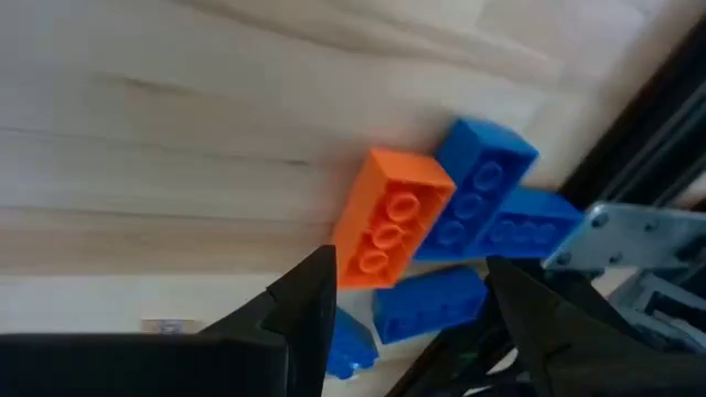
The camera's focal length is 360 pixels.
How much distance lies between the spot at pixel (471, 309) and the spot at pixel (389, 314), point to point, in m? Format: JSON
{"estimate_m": 0.054}
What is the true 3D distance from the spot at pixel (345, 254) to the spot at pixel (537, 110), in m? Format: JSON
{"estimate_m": 0.104}
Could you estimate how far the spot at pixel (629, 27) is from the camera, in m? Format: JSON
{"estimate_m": 0.141}
